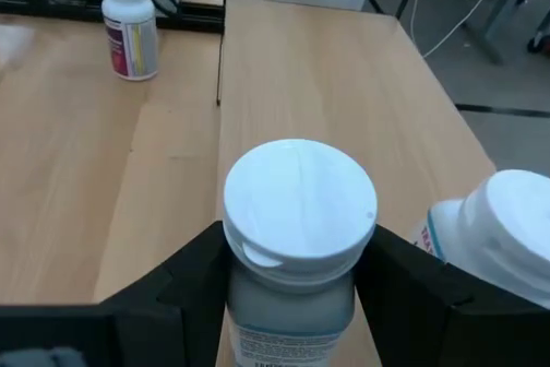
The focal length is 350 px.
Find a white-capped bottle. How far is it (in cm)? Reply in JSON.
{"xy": [299, 192], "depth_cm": 9.0}
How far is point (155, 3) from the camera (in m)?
0.613
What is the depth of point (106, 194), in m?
0.366
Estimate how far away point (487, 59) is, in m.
2.654
